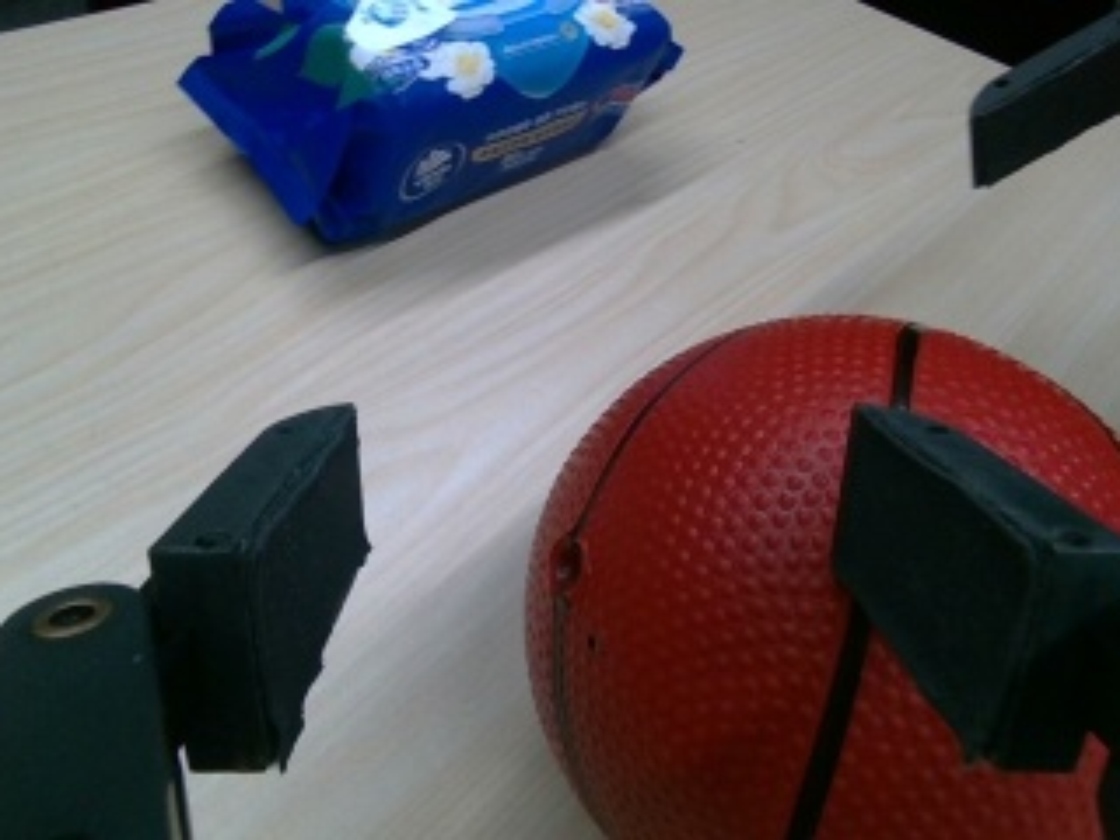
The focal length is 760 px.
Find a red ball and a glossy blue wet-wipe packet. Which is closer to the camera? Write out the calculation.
Red ball: pixel (691, 649), depth ~ 11.3 cm
Glossy blue wet-wipe packet: pixel (393, 103), depth ~ 26.8 cm
Compare the depths: 11.3 < 26.8
Answer: red ball
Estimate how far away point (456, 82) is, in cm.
27.9
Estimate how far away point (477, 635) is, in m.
0.215
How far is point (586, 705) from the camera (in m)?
0.142
